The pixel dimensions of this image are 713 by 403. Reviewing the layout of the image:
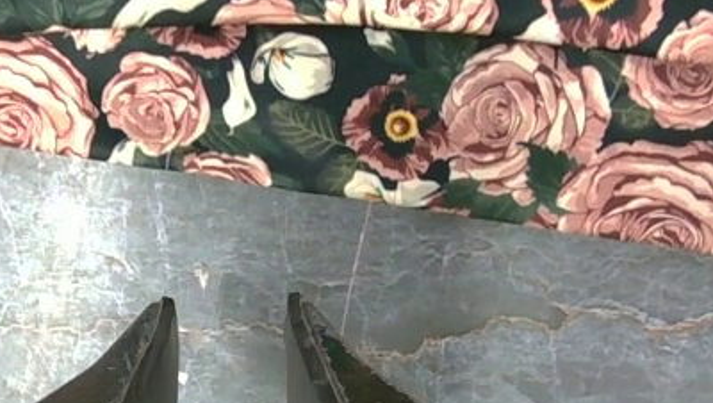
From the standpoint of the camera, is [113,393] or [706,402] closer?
[113,393]

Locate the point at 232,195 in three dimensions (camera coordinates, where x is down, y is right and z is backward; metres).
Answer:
(-0.001, -0.027, -0.165)

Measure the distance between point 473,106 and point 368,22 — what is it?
0.086 feet

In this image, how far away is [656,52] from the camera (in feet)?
0.488

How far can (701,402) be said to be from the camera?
0.169 meters

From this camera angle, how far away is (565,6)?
0.148 m

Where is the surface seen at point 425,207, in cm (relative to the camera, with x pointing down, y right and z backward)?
(0.1, 1.3, -16.0)

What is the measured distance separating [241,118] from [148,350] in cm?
6.0

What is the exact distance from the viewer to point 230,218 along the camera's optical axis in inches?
6.51

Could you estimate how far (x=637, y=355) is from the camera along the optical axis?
6.60 inches

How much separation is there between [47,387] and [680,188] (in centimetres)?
14.1

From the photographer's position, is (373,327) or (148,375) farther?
(373,327)

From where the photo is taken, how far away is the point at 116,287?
16.8cm

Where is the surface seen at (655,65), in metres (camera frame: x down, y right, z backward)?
(-0.025, 0.054, -0.153)

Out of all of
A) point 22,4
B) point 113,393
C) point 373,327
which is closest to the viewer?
point 113,393

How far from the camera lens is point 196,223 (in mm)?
166

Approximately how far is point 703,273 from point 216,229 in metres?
0.099

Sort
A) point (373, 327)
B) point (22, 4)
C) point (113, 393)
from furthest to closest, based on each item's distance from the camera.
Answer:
point (373, 327)
point (22, 4)
point (113, 393)

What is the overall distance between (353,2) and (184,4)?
0.033m

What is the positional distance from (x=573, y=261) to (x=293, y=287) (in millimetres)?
58

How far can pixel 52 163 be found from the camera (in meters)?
0.165

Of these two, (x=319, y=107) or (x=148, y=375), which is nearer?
(x=148, y=375)

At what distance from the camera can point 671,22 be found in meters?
0.147
